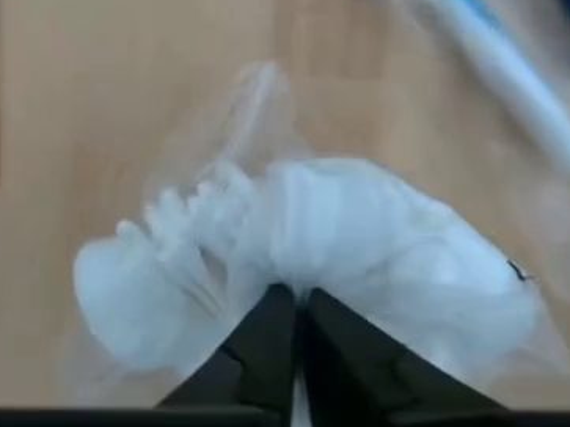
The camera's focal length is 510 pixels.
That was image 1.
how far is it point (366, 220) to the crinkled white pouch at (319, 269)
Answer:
15 mm
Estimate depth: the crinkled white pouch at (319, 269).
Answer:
108 mm
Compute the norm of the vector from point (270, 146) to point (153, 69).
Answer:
34 mm
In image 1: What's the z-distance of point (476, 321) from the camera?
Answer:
114 mm
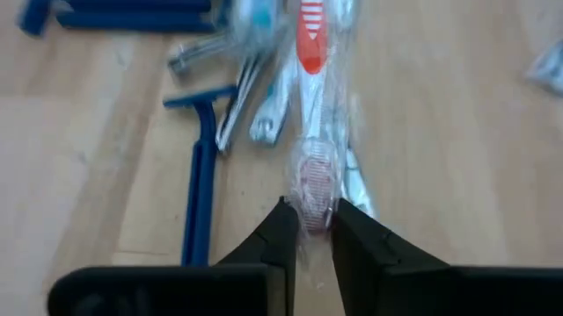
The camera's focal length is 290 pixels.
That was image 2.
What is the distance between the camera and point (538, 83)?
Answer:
174 mm
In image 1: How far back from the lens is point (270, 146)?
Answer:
122 mm
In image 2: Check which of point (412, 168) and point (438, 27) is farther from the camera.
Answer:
point (438, 27)
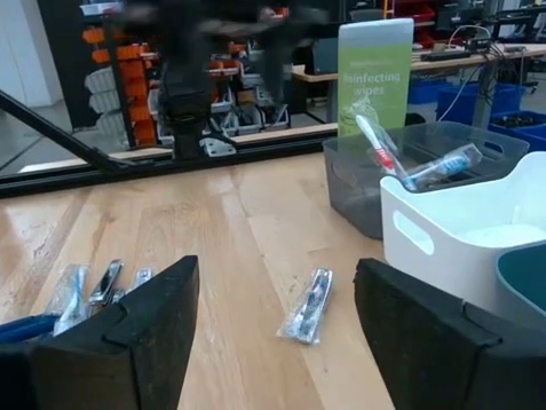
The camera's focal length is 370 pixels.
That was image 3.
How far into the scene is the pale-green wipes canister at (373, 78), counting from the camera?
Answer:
566 mm
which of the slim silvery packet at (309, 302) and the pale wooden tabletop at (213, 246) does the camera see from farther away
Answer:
the pale wooden tabletop
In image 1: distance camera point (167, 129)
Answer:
121 mm
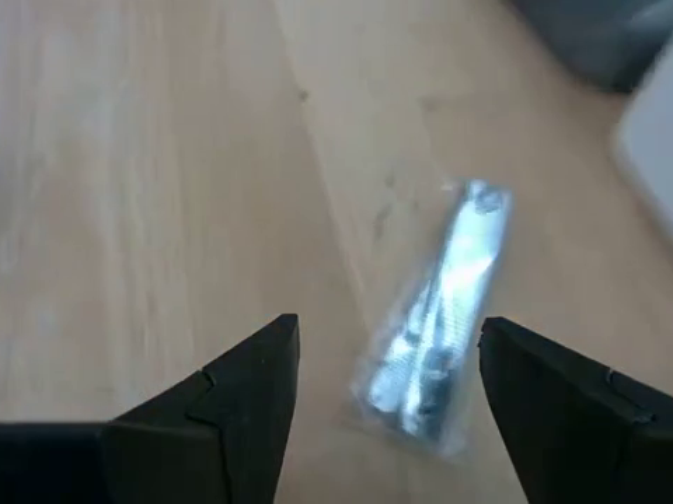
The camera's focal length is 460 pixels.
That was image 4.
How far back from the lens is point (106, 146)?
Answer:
153 mm
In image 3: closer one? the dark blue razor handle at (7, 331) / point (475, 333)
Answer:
point (475, 333)
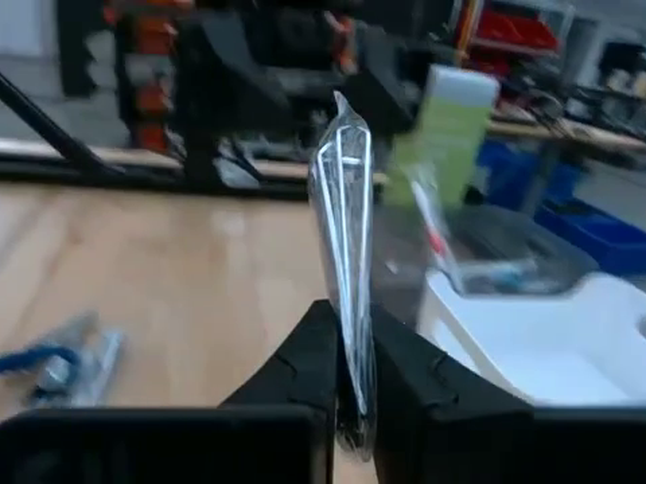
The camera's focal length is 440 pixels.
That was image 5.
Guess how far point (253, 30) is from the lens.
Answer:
230 mm
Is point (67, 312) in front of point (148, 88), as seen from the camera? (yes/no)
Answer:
no
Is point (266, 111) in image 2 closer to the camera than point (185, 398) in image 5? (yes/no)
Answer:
yes
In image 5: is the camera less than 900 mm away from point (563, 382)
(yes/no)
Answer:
yes
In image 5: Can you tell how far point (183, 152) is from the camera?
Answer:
587 mm
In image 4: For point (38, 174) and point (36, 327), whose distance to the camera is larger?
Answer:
point (38, 174)
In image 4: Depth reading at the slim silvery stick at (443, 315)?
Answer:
131 mm
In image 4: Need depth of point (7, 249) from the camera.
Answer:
131 mm
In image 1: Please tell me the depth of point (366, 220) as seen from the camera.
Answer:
111 mm
